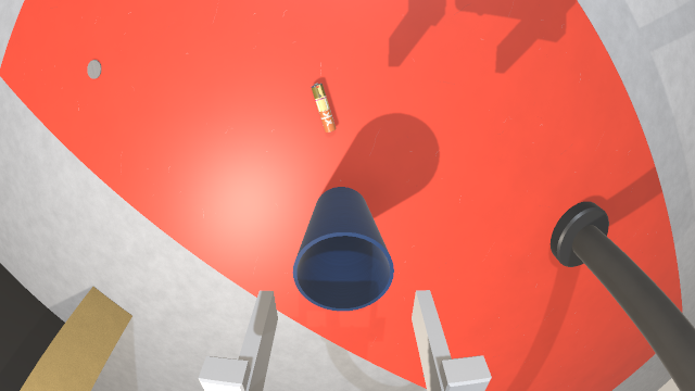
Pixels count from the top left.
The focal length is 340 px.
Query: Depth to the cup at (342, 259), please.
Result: ~31.4 centimetres
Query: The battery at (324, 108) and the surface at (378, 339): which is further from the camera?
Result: the surface at (378, 339)
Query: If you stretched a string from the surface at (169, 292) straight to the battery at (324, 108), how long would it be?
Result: ~119.9 centimetres
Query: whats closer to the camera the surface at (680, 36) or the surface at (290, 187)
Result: the surface at (290, 187)
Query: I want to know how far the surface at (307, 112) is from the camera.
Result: ~30.0 centimetres
